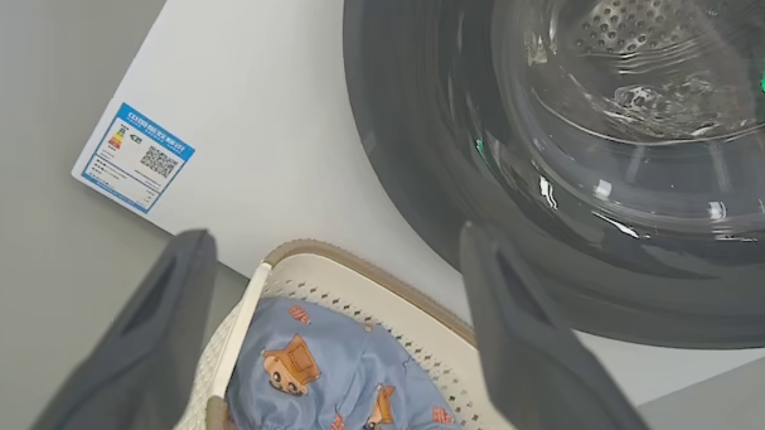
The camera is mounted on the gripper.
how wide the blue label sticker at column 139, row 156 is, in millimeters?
65mm
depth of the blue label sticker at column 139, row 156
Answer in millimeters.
About 508mm from the camera.
